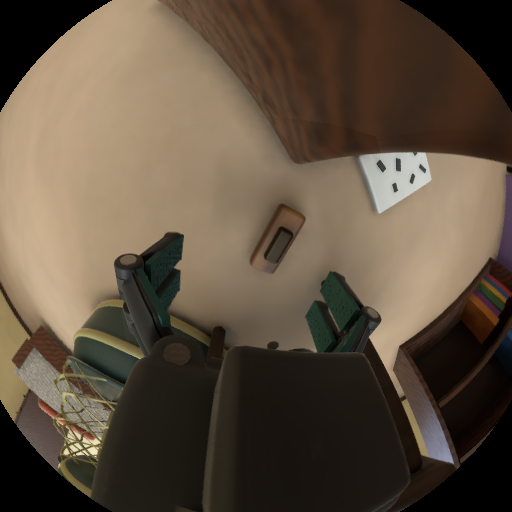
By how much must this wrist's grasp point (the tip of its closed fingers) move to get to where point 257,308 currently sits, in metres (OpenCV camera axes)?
(0.006, 0.098, 0.251)

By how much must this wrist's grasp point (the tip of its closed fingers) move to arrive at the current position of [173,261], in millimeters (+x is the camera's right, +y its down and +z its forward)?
(-52, -16, -26)

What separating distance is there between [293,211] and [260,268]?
11.2 cm

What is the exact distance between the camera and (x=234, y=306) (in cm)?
38.2

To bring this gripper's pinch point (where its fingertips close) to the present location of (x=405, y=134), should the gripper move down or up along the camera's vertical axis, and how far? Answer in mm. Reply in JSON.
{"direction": "up", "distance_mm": 69}

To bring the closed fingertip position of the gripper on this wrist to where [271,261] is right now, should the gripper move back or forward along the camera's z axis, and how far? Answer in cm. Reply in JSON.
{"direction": "forward", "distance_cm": 14.6}

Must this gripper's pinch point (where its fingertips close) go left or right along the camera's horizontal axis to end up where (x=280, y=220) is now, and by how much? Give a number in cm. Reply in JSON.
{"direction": "right", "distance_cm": 4.1}

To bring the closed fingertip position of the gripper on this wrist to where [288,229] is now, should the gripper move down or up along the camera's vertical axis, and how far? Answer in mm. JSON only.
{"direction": "up", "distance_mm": 61}

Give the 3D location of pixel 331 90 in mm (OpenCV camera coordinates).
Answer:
(42, -92, 61)

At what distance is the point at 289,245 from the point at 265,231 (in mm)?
46

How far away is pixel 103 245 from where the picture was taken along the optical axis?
31.0 cm

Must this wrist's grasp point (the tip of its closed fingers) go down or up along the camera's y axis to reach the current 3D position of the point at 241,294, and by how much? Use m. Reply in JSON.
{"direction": "down", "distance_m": 0.062}

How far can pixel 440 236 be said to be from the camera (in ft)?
1.02

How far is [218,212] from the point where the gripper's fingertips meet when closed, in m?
0.19

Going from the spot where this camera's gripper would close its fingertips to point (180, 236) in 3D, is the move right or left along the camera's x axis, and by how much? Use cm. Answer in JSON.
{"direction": "left", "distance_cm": 4.9}

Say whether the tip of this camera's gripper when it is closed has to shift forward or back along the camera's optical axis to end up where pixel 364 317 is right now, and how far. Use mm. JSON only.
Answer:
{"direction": "back", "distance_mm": 51}

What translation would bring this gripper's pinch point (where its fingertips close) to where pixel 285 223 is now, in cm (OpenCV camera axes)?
(4.9, -7.1, 13.7)

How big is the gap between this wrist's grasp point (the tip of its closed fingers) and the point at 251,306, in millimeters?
265

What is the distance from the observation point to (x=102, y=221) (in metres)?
0.29
